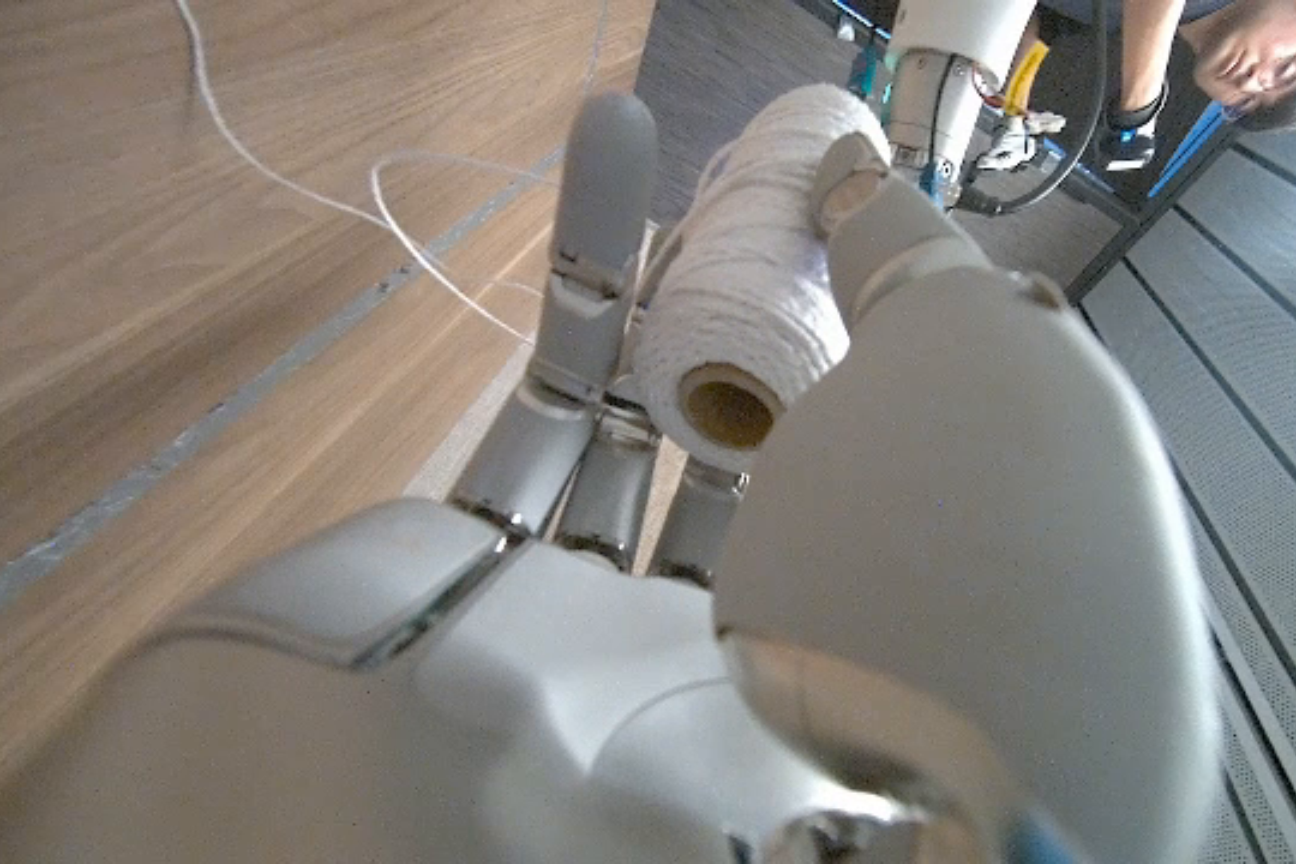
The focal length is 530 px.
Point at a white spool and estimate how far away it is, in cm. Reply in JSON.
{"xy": [745, 337], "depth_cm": 10.1}
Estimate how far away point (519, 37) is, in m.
0.472
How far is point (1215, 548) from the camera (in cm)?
111.5
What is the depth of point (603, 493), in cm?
11.5
